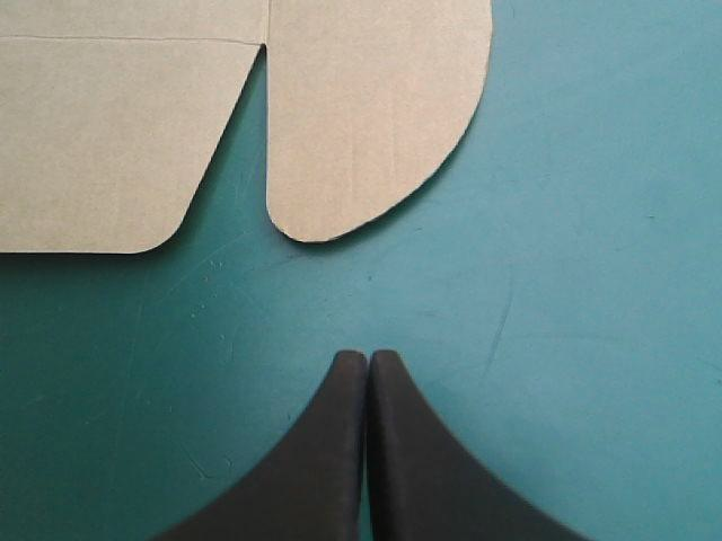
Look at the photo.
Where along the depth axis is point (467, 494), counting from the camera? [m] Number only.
0.069
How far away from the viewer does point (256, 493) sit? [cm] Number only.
6.8
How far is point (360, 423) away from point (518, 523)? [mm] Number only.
35
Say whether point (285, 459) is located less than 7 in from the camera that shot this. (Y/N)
Y
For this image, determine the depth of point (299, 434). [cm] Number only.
8.4
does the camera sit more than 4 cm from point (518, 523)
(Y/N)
Y
